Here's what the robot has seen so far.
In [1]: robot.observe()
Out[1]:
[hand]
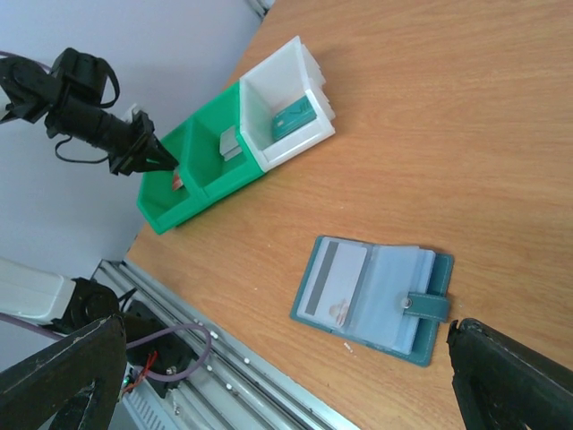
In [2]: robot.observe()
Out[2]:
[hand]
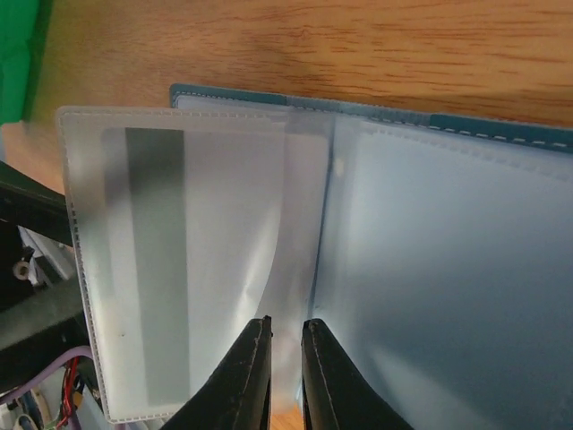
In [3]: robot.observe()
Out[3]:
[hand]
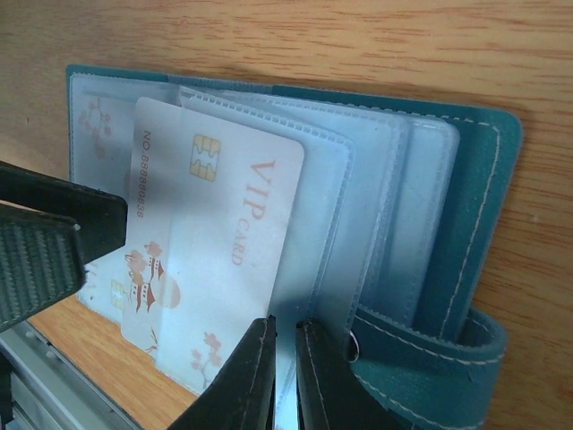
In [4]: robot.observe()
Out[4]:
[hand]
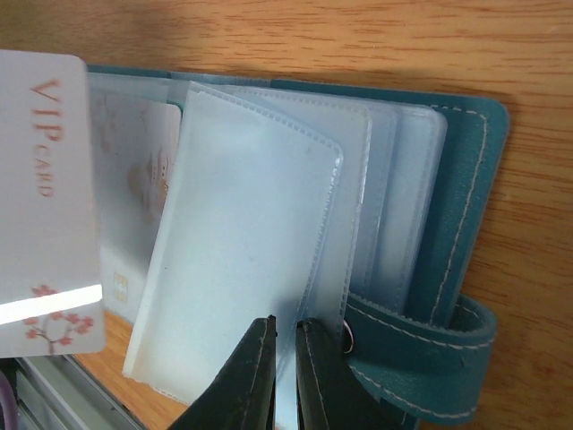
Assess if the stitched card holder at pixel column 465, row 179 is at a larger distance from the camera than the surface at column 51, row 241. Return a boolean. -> False
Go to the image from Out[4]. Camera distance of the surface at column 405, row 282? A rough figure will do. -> 76 mm
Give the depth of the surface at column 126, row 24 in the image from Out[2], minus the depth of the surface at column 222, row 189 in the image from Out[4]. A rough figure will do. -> 68 mm
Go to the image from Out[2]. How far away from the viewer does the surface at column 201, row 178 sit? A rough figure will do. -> 89 mm
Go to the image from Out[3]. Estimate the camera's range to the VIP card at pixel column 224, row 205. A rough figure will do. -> 94 mm
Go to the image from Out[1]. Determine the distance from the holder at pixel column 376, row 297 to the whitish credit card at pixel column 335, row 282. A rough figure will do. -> 51 mm
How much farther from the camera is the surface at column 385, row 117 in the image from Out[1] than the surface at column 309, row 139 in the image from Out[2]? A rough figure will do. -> 364 mm
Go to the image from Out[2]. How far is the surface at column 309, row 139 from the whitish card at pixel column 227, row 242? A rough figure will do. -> 36 mm
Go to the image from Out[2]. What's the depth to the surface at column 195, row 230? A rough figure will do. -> 94 mm
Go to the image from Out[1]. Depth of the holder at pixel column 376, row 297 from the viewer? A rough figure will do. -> 337 mm
